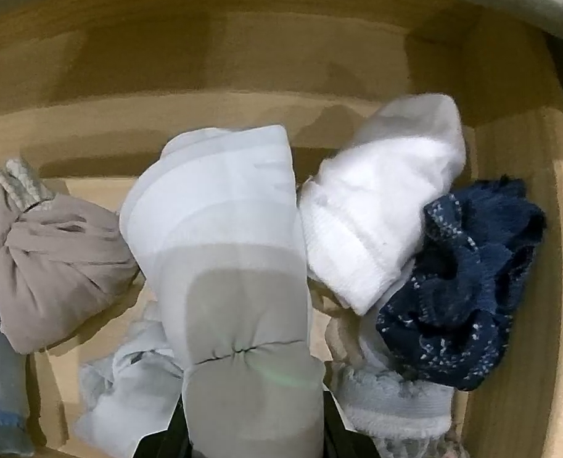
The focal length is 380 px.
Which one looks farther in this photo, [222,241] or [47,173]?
[47,173]

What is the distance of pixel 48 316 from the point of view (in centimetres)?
14.1

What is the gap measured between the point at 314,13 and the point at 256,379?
0.724ft

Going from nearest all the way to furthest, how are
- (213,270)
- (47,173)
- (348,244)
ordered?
(213,270) → (348,244) → (47,173)

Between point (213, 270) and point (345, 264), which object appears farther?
point (345, 264)

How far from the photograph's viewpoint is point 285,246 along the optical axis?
0.107 m

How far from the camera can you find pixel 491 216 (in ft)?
0.404

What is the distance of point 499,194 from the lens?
12.7 centimetres

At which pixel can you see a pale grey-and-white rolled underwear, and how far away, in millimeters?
[237,270], 100 millimeters

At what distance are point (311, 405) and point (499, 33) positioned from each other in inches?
7.70

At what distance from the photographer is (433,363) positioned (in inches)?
4.73

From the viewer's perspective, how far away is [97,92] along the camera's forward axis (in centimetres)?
21.2

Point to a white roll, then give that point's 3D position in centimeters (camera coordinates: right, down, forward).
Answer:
(386, 202), at (3.7, -1.0, 13.2)

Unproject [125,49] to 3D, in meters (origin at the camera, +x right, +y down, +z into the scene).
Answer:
(-0.098, -0.124, 0.219)

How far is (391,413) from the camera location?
131mm

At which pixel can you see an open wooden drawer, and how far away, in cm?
(545, 319), 11.2 cm

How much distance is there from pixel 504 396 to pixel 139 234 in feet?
0.499

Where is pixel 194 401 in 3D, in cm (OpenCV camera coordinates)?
(-2.1, 4.2, 8.4)

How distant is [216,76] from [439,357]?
184mm

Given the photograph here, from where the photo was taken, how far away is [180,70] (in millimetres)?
212
